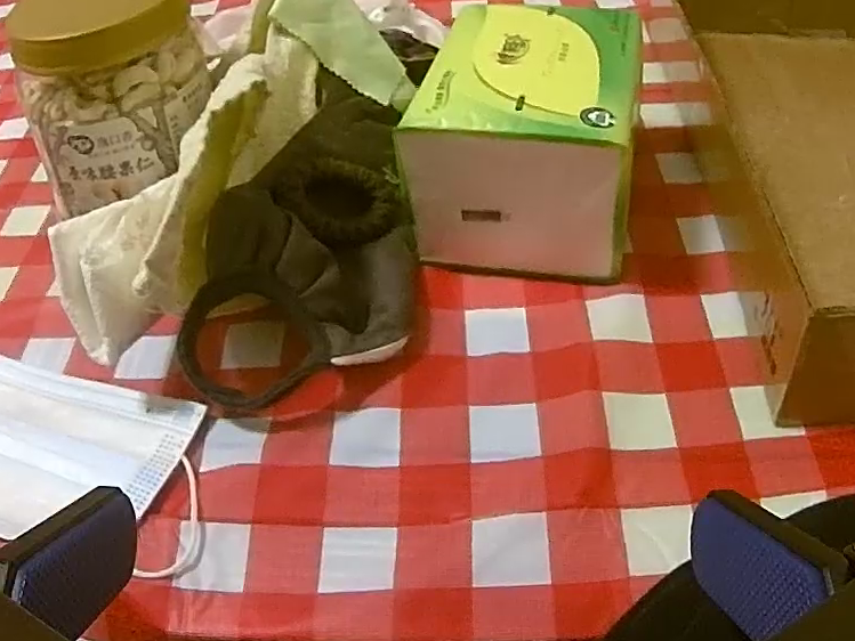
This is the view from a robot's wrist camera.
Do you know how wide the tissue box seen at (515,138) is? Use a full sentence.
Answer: The real-world width of the tissue box seen at (515,138) is close to 3.7 in.
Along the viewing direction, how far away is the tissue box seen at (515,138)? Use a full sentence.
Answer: The image puts the tissue box seen at (515,138) at a depth of 13.3 in.
